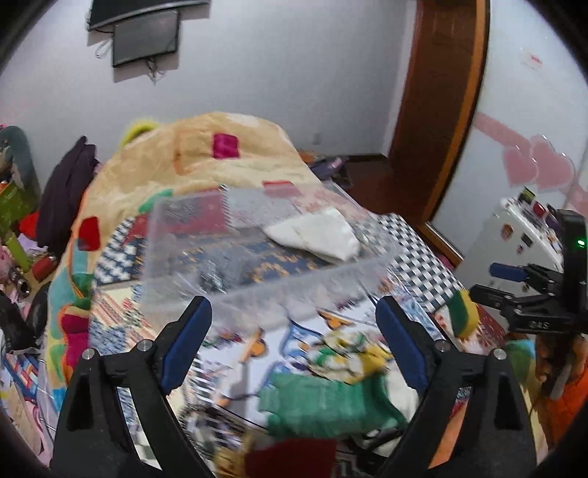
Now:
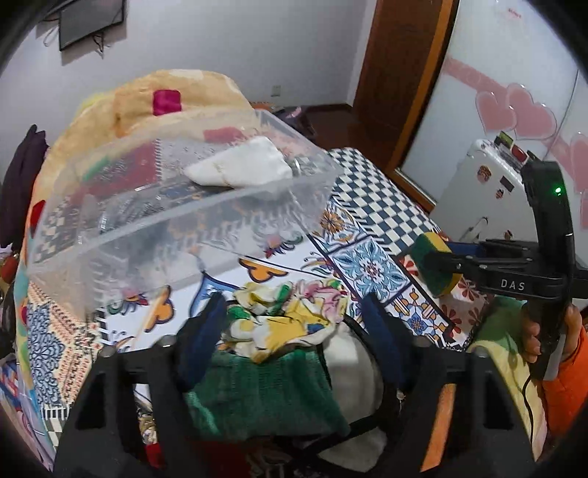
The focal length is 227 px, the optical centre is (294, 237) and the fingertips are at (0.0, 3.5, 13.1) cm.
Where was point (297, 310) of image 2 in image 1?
[376, 349]
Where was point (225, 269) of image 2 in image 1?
[306, 318]
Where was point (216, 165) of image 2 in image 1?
[296, 230]
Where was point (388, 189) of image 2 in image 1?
[426, 255]
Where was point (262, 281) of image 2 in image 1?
[336, 329]
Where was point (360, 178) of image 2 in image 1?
[405, 245]
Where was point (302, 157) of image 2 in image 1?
[368, 235]
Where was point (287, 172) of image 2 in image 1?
[355, 244]
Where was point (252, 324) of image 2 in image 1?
[344, 359]
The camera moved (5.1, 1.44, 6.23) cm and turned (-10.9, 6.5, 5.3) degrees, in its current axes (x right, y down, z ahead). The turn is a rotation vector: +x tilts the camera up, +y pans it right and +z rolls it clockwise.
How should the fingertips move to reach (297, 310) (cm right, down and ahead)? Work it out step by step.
Match in image 1: (376, 349)
Lens distortion: too large to triangulate
Depth ≈ 10.9 cm
Right of the camera = (x - centre x) · depth / focal length = (297 - 294) · 10.9 / 227 = 0.1 cm
Down from the camera = (y - centre y) · depth / focal length = (310 - 237) · 10.9 / 227 = 3.5 cm
Offset = (right, down, depth) - fingertips = (0.1, 3.5, 10.9) - (0.0, 3.5, 13.1) = (0.1, 0.0, -2.2) cm
Between the fingers? yes
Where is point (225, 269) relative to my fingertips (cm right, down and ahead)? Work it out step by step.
Match in image 1: (306, 318)
Lens distortion: too large to triangulate
Depth ≈ 18.2 cm
Right of the camera ≈ -5.8 cm
Down from the camera ≈ 2.7 cm
Offset = (right, down, depth) - fingertips = (-5.8, 2.7, 18.2) - (0.0, 3.5, 13.1) = (-5.8, -0.8, 5.1) cm
Between the fingers? no
